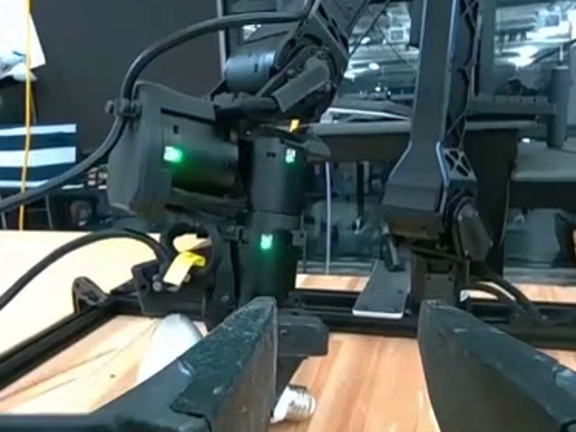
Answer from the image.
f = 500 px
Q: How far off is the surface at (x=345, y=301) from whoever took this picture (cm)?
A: 54.0 centimetres.
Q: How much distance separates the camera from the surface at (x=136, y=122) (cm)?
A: It's about 28.5 centimetres away.
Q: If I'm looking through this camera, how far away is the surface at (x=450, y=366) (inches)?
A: About 3.4 inches from the camera.
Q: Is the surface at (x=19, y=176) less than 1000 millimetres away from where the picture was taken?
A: Nope.
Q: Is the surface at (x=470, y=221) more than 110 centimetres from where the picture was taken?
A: Nope.
